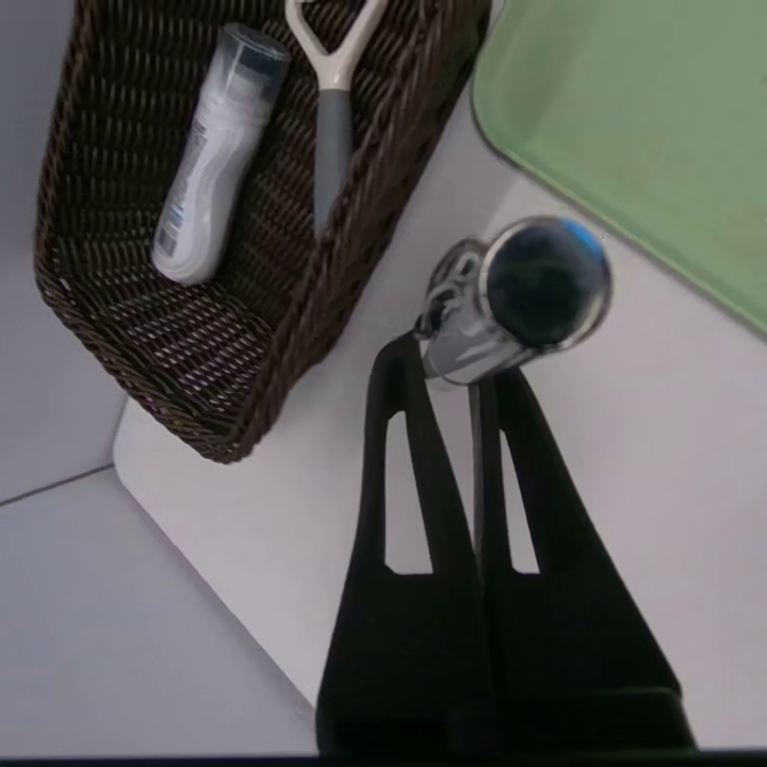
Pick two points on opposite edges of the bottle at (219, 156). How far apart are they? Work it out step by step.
Real span ≈ 3.5 cm
Edge pixels: (186, 145), (247, 166)
Span in pixels = sqrt((247 - 186)^2 + (166 - 145)^2) = 65 px
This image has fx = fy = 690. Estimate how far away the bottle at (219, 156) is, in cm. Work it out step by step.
Depth = focal length * real span / span in pixels = 690 * 3.5 / 65 = 37.2 cm
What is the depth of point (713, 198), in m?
0.292
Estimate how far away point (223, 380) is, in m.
0.403
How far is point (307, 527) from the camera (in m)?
0.487
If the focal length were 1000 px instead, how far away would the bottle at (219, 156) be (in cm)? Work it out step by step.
Depth = focal length * real span / span in pixels = 1000 * 3.5 / 65 = 53.8 cm
